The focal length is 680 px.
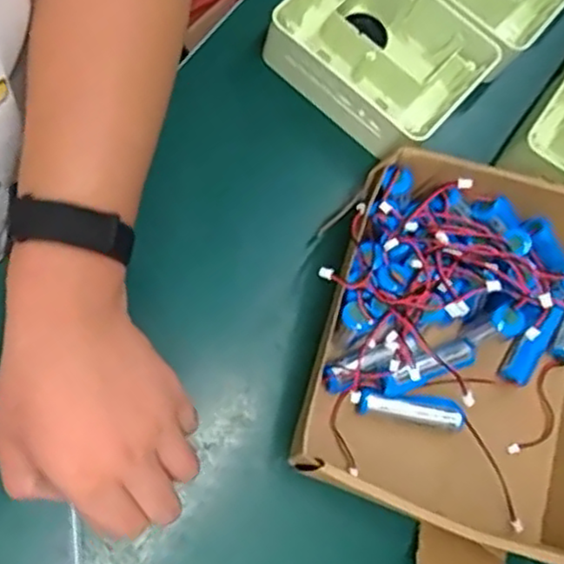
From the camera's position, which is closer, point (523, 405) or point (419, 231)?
point (419, 231)

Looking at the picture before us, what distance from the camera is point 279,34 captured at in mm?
494

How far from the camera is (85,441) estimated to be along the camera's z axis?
1.173 ft

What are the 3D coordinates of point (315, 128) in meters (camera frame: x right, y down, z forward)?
(0.023, -0.121, 0.547)

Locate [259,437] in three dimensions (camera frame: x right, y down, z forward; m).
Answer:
(-0.017, 0.103, 0.453)

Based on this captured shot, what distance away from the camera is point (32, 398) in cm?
35.6

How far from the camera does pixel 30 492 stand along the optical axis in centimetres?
38.5

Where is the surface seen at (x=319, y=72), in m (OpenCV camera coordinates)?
(0.025, -0.151, 0.501)

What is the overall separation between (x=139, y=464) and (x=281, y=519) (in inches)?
4.66

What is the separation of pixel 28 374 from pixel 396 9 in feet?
1.264

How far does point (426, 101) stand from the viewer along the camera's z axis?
1.846ft

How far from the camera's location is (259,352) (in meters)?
0.472

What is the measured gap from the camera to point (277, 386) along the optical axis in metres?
0.466

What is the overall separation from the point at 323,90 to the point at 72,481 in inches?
12.79

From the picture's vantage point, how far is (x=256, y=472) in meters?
0.447

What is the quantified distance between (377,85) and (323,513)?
31.4 cm

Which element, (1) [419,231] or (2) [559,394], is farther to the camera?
(2) [559,394]

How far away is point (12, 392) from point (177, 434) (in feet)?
0.320

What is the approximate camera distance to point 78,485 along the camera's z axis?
1.171 feet

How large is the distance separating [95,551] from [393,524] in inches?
7.52
